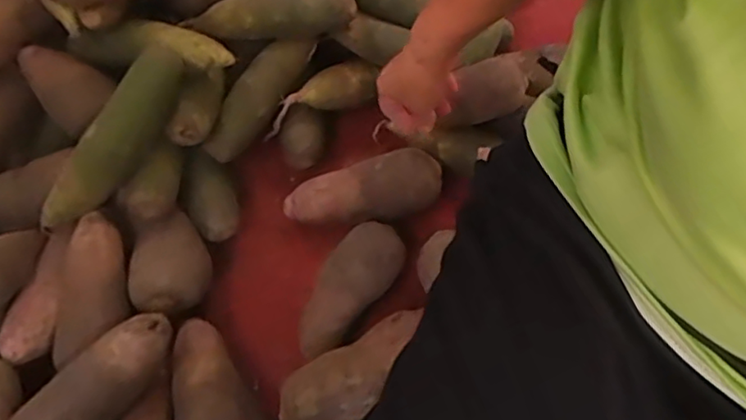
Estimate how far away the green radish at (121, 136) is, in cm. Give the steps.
Endpoints: (177, 53), (53, 228)
Actual span ≈ 21.8 cm
Apparent span = √((177 - 53)² + (228 - 53)²) = 214 px
Focal length ≈ 610 px
Distance = focal length · actual span / apparent span = 610 · 21.8 / 214 = 62.1 cm
